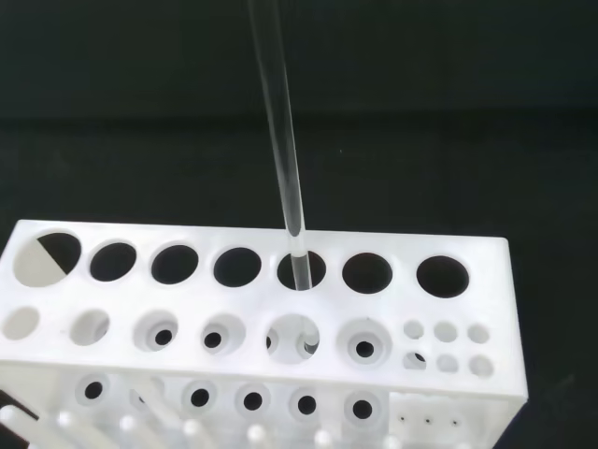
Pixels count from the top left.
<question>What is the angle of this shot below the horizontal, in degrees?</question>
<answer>54°</answer>
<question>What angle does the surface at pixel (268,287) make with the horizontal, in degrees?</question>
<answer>1°</answer>
